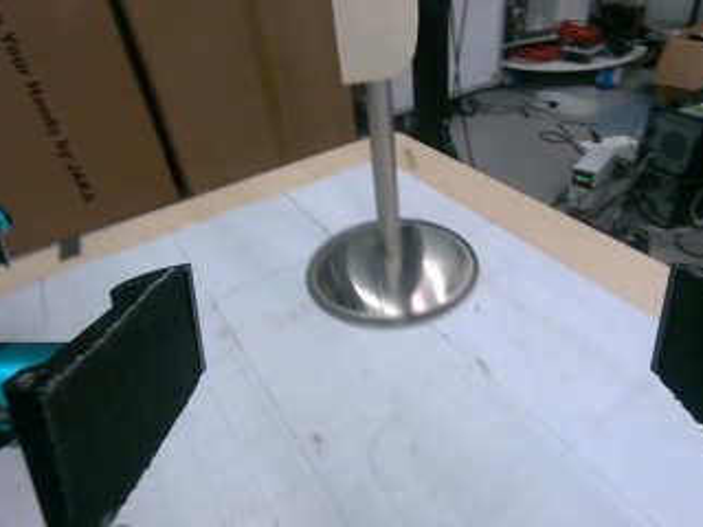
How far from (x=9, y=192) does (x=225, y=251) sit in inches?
60.31

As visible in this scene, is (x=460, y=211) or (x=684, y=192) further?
(x=684, y=192)

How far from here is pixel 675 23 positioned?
8.723 feet

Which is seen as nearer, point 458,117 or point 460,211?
point 460,211

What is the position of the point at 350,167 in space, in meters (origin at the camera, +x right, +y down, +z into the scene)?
(-0.001, -0.115, 0.575)

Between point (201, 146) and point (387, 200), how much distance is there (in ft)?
5.02

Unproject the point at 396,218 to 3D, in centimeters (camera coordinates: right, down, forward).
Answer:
(3.7, -3.6, 38.3)

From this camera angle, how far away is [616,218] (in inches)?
59.06

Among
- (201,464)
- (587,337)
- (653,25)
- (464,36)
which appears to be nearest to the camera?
(201,464)

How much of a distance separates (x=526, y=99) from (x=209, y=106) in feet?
5.44

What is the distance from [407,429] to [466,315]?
0.11 m

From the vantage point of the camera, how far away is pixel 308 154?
6.472 ft

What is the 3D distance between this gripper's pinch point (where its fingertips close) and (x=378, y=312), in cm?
25.6

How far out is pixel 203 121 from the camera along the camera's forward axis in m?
1.70

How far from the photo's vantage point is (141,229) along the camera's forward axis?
54.4 cm

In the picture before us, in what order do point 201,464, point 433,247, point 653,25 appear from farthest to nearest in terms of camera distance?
point 653,25 → point 433,247 → point 201,464

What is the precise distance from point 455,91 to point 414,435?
2.33 metres

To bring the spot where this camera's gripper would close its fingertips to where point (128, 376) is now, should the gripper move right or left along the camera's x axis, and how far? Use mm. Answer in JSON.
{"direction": "left", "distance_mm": 46}

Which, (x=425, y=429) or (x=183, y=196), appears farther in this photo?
(x=183, y=196)

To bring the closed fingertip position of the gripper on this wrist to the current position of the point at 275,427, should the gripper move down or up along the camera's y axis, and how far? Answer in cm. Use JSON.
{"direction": "down", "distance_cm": 9.6}

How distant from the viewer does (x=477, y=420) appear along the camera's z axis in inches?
11.26

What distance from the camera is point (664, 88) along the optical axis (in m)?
2.21

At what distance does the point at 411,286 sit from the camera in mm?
381

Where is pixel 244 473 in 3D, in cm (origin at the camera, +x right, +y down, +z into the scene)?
(-6.1, 12.1, 27.8)

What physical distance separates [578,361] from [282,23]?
167.2 centimetres

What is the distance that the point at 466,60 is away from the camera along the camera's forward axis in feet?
7.59

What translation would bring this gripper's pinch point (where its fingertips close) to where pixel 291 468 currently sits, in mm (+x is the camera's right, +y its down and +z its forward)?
(-49, 112, 165)
